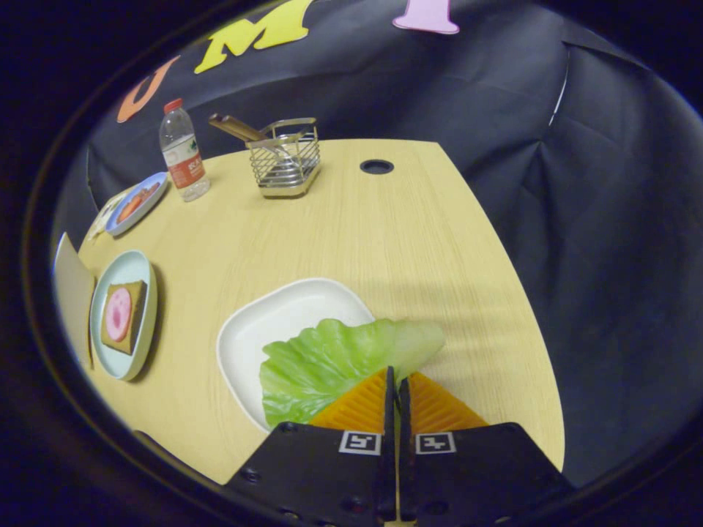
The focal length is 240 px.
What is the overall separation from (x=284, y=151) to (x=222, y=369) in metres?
0.29

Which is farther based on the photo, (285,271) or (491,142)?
(491,142)

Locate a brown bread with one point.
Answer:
[123,315]

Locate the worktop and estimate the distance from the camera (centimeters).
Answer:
(395, 233), 25.8 centimeters

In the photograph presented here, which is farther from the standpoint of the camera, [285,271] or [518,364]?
[285,271]

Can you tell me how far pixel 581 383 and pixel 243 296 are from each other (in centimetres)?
77.8

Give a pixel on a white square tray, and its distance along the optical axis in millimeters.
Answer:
(271,322), 187 millimeters

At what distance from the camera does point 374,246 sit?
0.806 feet

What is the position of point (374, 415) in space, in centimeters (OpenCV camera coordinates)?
(0.6, 7.6, 8.2)

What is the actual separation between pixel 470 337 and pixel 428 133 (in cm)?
63.8

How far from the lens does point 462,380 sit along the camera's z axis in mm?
142

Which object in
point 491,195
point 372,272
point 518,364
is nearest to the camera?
point 518,364

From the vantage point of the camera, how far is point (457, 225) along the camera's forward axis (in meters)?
0.27

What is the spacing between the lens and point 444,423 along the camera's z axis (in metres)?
0.07

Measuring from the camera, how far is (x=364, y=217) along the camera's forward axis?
280 millimetres

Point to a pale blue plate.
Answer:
(139, 267)

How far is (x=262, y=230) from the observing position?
0.894ft

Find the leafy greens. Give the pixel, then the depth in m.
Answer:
(337,359), 0.149 m

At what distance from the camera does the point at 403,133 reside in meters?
0.56

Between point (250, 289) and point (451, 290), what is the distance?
192mm

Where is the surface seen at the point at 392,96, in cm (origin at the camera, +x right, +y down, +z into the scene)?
(7.4, -50.7, 46.4)

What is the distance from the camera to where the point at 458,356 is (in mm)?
157
